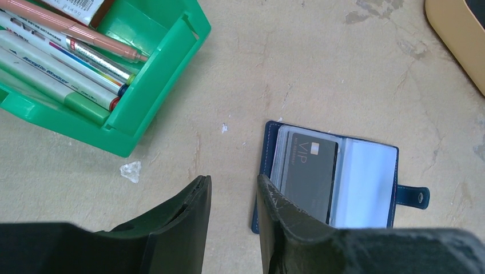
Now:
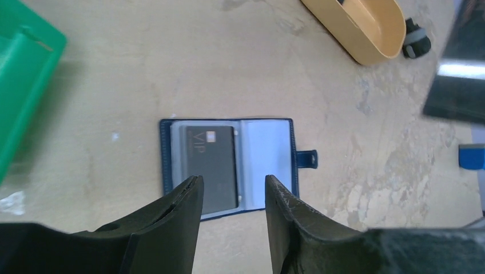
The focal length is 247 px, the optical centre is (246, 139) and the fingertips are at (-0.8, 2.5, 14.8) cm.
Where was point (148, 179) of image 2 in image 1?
[245, 178]
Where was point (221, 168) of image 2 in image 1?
[318, 183]
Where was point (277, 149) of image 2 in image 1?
[379, 177]
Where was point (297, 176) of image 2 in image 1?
[393, 213]
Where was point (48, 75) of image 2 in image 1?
[190, 60]
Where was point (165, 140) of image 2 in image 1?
[269, 142]
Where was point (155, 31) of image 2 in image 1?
[279, 34]
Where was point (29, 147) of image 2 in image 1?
[154, 122]
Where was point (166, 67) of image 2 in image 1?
[282, 70]
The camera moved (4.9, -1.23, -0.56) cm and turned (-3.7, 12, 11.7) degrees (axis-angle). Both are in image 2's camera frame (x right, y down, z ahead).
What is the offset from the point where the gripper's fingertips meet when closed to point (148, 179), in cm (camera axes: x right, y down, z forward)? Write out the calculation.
Same point in image 1: (245, 178)
Lens distortion: small
With the camera's turn undone = (245, 178) rotated by (3.7, -12, -11.7) degrees = (200, 167)
Shift in x = 200 - 148 = 52 px
Pixels from centre = 200 - 246 = -46 px
Depth = (focal length * move right - pixels from centre * move ahead) / shift = (247 * 4.9 - (-46) * (-0.56)) / 52 = (1210.3 - 25.76) / 52 = 1184.54 / 52 = 22.8 cm
Right of the camera = (x - centre x) * depth / focal length = (148 - 246) * 22.8 / 247 = -9.0 cm
Down from the camera = (y - centre y) * depth / focal length = (179 - 139) * 22.8 / 247 = 3.7 cm
From the fingertips = (right, down, depth) - fingertips = (-9.0, 3.7, 22.8) - (-0.8, 2.5, 14.8) = (-8.2, 1.2, 8.0) cm
Between the fingers? no
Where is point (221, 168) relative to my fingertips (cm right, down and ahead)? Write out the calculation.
Same point in image 1: (318, 183)
Lens distortion: small
With the camera's turn undone = (318, 183) rotated by (3.7, -12, -11.7) degrees = (270, 156)
Shift in x = 270 - 221 = 49 px
Pixels from centre = 270 - 246 = 24 px
Depth = (focal length * move right - pixels from centre * move ahead) / shift = (247 * 4.9 - 24 * (-0.56)) / 49 = (1210.3 - (-13.44)) / 49 = 1223.74 / 49 = 25.0 cm
Right of the camera = (x - centre x) * depth / focal length = (221 - 246) * 25.0 / 247 = -2.5 cm
Down from the camera = (y - centre y) * depth / focal length = (168 - 139) * 25.0 / 247 = 2.9 cm
From the fingertips = (right, down, depth) - fingertips = (-2.5, 2.9, 25.0) - (-0.8, 2.5, 14.8) = (-1.7, 0.4, 10.2) cm
Between the fingers? no
